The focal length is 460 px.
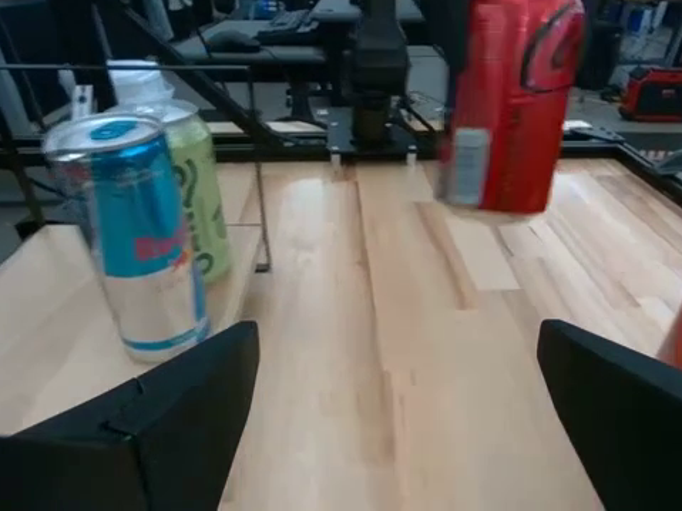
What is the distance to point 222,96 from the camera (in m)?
0.625

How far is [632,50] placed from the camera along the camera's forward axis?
422.7 centimetres

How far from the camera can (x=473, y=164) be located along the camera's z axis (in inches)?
9.59

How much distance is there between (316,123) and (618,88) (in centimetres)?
416.7

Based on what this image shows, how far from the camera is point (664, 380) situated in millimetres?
70

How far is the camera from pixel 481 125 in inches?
9.24

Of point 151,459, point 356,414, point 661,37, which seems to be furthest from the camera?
point 661,37

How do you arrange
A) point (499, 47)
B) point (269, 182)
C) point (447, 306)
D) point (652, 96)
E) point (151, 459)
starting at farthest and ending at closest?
1. point (652, 96)
2. point (269, 182)
3. point (447, 306)
4. point (499, 47)
5. point (151, 459)

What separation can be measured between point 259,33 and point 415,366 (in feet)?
3.205

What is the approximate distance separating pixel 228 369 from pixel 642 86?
162.29 inches

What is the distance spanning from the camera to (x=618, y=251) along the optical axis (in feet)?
1.509

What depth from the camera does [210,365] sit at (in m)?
0.082

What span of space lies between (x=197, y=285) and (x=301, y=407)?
4.11 inches

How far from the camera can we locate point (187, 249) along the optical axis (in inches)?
10.20

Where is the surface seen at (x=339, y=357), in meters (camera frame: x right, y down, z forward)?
(-0.001, 0.076, 0.341)

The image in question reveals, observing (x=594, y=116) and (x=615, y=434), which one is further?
(x=594, y=116)

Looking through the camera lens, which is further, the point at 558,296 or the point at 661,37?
the point at 661,37

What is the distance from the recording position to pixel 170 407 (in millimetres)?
69

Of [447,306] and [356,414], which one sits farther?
[447,306]

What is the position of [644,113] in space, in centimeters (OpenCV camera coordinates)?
(231.0, -108.4, 339.3)

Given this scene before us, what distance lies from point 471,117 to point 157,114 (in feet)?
0.601

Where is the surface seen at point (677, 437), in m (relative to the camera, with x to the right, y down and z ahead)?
(0.049, 0.026, 0.064)

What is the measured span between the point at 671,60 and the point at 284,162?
4.337 meters
